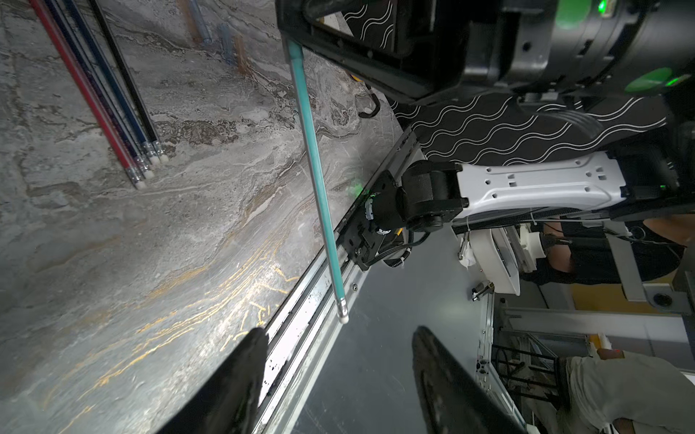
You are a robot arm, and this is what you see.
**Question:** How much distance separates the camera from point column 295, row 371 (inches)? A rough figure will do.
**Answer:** 11 in or so.

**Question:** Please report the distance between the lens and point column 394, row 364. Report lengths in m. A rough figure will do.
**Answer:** It's 0.38 m away.

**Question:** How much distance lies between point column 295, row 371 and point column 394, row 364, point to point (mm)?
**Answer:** 185 mm

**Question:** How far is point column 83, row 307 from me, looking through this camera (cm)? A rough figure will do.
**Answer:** About 17 cm.

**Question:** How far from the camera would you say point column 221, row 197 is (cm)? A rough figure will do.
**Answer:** 26 cm.

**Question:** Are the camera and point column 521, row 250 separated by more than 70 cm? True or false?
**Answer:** True

